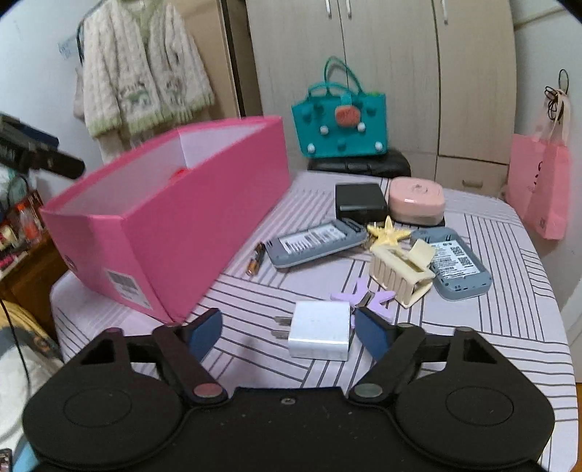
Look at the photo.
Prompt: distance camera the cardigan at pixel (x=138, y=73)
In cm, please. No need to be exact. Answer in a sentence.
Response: It's about 74 centimeters away.

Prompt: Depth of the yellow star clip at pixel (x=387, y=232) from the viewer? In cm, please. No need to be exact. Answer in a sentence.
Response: It's roughly 27 centimeters from the lens.

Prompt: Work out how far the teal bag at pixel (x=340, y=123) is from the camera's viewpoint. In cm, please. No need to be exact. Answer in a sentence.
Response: It's roughly 78 centimeters from the lens.

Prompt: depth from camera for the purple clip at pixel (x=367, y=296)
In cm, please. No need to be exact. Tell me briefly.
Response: About 21 centimeters from the camera.

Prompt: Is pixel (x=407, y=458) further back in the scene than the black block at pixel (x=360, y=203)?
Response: No.

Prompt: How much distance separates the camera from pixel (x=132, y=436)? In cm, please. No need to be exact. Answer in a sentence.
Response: That's 4 centimeters.

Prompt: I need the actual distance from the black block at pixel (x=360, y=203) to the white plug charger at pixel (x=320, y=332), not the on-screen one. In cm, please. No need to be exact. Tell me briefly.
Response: 18 centimeters

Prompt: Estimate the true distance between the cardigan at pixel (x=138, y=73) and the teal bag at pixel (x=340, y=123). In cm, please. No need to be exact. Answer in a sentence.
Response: They're about 78 centimeters apart.

